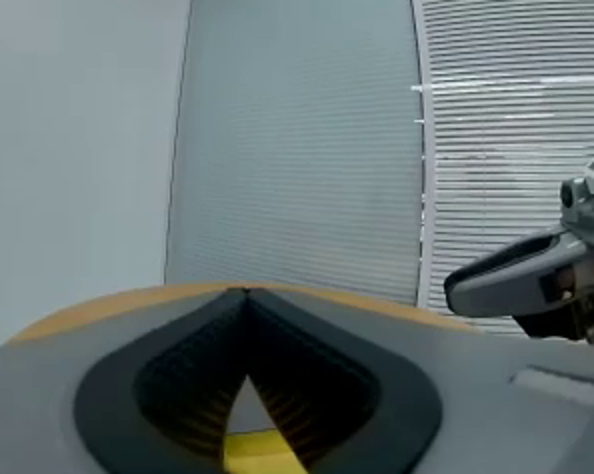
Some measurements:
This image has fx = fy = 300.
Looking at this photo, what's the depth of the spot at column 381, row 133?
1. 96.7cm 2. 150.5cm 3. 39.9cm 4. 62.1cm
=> 1. 96.7cm
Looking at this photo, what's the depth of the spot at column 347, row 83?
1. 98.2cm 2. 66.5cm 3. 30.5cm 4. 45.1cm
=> 1. 98.2cm
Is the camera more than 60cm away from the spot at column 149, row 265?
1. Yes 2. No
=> 1. Yes
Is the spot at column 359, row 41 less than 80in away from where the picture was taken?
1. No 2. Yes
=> 2. Yes
